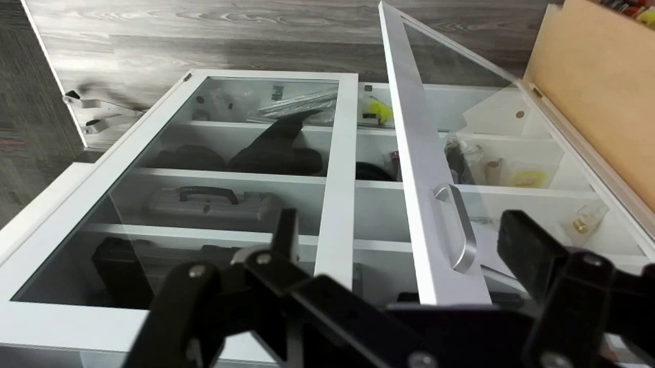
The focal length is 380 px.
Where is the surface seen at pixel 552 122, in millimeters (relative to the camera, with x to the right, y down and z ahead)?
(669, -188, 1129)

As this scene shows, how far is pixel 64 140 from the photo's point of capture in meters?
1.753

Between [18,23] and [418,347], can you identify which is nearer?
[418,347]

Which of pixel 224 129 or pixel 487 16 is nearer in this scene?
pixel 224 129

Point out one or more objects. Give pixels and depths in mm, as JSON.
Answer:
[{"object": "grey wood floor", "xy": [287, 41], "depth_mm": 1427}]

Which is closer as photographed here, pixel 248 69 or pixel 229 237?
pixel 229 237

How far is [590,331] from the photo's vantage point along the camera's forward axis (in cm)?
8.0

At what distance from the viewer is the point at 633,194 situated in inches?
33.38

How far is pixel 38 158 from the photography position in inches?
72.13

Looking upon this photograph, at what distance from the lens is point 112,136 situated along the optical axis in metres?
1.679

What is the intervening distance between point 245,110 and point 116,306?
0.798 m

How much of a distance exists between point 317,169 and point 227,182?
0.247 m

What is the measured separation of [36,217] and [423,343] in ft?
3.223

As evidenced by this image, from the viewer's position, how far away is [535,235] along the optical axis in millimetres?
134

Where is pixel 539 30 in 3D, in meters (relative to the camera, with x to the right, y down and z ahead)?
(0.750, -0.553, 1.346)

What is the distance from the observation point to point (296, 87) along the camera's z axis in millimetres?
1363

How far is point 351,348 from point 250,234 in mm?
715

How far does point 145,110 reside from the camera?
5.330ft
